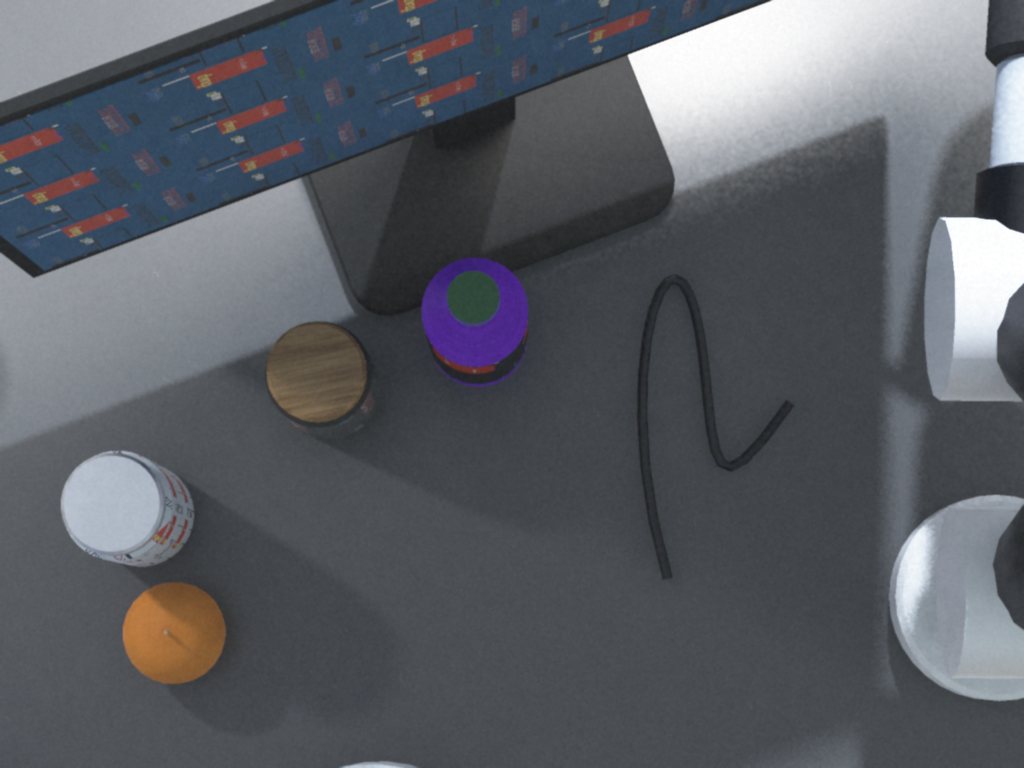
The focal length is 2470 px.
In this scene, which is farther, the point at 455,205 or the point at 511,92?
the point at 455,205

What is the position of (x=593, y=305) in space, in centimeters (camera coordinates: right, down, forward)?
(5.2, -5.0, 157.8)

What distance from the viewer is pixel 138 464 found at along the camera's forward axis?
56.73 inches

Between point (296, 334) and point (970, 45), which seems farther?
point (970, 45)

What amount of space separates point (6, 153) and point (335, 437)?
1.395 feet

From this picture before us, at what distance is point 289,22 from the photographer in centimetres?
113.7

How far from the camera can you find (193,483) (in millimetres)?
1566

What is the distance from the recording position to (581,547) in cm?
156.2

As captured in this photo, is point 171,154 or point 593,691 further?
point 593,691

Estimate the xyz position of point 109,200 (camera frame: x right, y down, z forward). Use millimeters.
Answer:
(-219, -100, 1342)

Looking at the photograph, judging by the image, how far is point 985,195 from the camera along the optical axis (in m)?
1.293

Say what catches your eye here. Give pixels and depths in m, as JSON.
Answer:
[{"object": "jar", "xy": [127, 509], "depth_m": 1.438}]

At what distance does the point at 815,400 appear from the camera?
1571 millimetres

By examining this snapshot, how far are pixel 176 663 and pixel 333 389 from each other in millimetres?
198

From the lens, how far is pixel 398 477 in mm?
1566

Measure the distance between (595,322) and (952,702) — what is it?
0.328 meters

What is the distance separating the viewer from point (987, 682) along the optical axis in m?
1.518

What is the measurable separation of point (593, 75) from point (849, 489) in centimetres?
31.1
